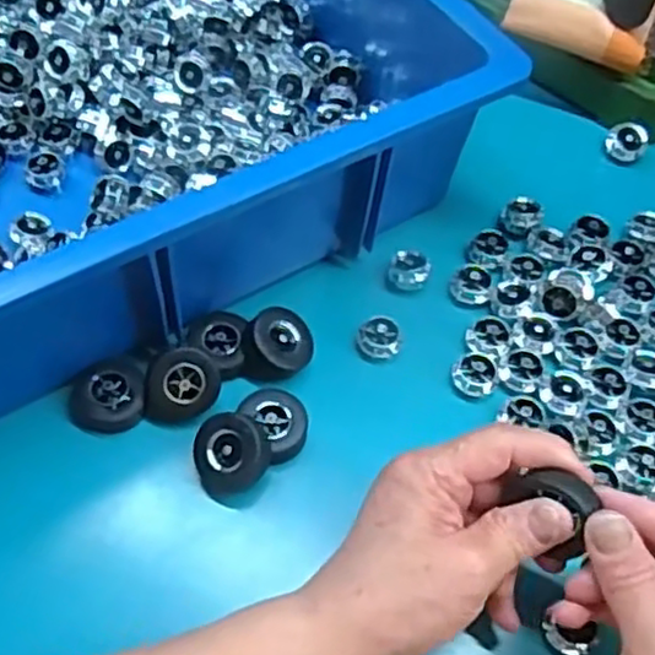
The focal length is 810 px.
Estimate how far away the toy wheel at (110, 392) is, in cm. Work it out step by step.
Edges: (68, 396), (144, 396)
Physical size ~ 3.9 cm
Size in pixels = 144 - 68 = 76 px
Depth = focal length * physical size / size in pixels = 810 * 3.9 / 76 = 41.6 cm
